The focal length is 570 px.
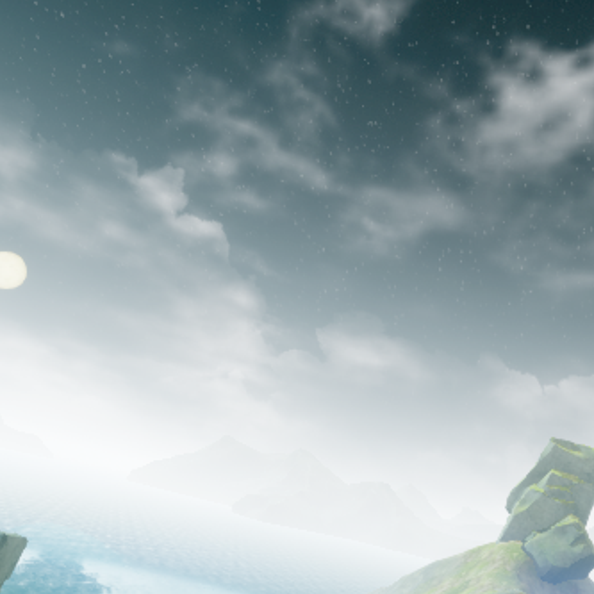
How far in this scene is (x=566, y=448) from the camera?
6773cm

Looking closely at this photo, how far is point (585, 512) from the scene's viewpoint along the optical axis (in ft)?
205

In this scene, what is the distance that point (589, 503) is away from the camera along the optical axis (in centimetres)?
6272

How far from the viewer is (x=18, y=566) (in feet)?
257

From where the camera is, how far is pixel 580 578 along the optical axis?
189ft
